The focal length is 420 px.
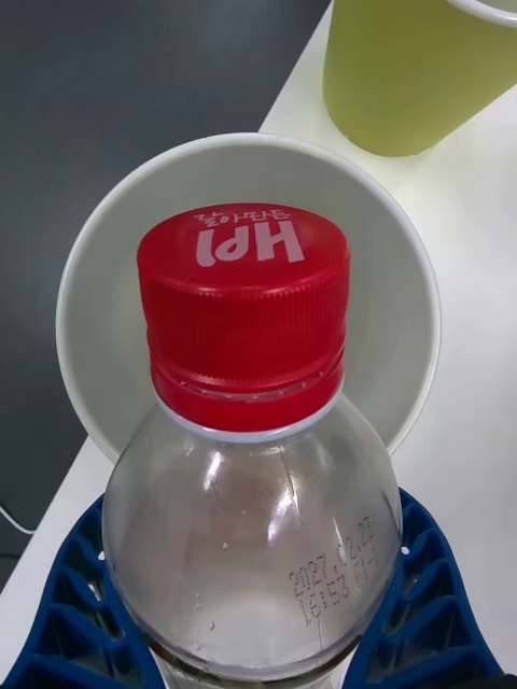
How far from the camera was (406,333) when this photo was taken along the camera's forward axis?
256 mm

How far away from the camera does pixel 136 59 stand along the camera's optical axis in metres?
1.161

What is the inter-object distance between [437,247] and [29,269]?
3.618 ft

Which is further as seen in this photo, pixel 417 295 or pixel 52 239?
pixel 52 239

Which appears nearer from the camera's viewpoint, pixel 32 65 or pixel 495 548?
pixel 495 548

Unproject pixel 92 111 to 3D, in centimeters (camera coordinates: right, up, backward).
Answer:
(-45.9, 65.6, -116.7)

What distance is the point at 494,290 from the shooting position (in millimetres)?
463

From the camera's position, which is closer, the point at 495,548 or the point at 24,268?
the point at 495,548

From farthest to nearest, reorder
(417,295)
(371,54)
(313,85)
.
1. (313,85)
2. (371,54)
3. (417,295)

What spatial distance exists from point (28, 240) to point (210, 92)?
0.650 metres

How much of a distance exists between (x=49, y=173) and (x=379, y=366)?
1.217m

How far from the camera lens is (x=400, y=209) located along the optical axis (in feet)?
0.760

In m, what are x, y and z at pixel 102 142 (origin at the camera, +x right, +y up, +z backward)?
(-0.428, 0.568, -1.167)

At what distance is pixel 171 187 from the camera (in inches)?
9.89

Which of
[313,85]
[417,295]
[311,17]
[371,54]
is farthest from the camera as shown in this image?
[311,17]

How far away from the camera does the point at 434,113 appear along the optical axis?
351 mm

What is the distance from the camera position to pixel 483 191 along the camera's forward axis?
1.516 ft

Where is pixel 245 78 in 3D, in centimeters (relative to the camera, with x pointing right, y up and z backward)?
(-3.3, 73.4, -114.6)

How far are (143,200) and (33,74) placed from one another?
127.7cm

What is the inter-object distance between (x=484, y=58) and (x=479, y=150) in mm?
227

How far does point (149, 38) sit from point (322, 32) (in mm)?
959

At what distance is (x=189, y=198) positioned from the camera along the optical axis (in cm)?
27.2

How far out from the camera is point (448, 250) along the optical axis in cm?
46.1
